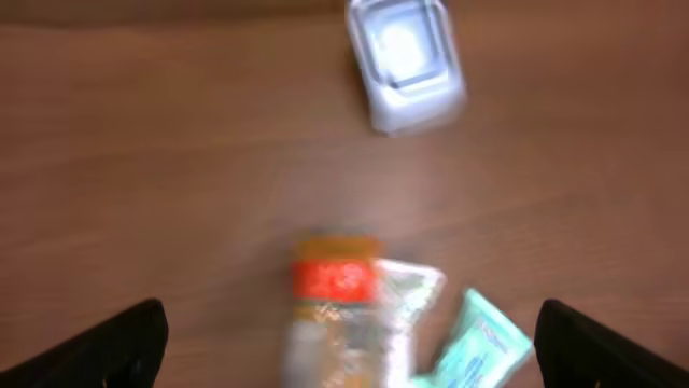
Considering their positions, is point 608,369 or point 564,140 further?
point 564,140

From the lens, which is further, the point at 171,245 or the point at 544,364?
the point at 171,245

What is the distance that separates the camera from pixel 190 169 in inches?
15.77

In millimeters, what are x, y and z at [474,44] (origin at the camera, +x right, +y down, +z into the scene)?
(162, -190, 439)

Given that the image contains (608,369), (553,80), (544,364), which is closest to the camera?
(608,369)

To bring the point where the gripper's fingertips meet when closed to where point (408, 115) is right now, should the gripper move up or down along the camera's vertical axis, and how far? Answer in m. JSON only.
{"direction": "up", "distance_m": 0.122}

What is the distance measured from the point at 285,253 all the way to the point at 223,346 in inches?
4.54

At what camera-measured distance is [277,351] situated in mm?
367

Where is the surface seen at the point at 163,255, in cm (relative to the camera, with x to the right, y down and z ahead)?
(-20.1, 6.6, 38.2)

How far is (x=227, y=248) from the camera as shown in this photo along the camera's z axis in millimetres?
385

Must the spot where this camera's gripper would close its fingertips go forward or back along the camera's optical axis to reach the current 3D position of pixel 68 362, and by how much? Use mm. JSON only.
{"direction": "back", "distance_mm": 32}

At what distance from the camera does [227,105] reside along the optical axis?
0.416 m

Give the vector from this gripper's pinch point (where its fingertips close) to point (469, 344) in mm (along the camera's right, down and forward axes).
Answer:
(123, 113, 247)

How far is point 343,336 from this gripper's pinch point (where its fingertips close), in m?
0.261

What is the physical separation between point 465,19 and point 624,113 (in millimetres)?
229

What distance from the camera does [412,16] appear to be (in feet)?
1.145

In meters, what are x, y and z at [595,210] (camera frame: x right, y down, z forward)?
(0.291, 0.018, 0.403)

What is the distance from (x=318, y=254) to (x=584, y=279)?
29.9 cm

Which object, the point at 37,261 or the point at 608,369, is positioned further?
the point at 37,261

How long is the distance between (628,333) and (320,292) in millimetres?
341

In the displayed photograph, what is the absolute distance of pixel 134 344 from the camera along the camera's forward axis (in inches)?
3.17

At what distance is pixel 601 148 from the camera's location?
16.45 inches

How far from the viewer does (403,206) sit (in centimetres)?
39.9

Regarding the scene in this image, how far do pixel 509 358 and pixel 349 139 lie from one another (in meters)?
0.288

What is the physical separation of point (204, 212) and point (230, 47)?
206 mm

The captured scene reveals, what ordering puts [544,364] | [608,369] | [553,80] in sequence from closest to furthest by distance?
[608,369] < [544,364] < [553,80]

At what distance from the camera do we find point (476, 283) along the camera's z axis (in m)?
0.384
